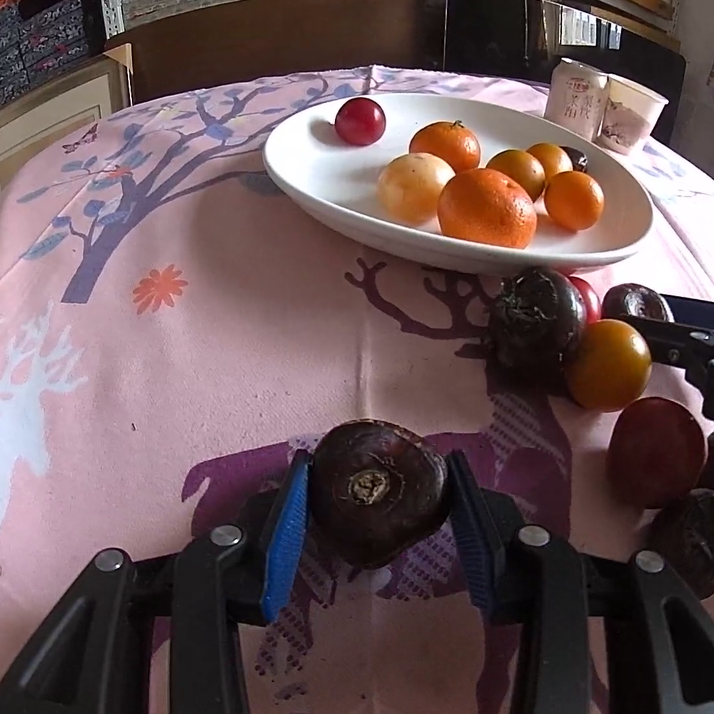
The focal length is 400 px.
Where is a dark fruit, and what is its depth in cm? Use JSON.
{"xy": [378, 498], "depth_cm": 9.8}
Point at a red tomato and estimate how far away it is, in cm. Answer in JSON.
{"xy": [359, 122], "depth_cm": 25.0}
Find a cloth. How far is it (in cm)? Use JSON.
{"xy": [123, 356], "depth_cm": 15.5}
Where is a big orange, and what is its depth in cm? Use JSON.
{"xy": [482, 207], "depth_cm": 15.4}
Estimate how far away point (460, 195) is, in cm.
15.6
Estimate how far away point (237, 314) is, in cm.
17.0
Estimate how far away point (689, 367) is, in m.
0.118
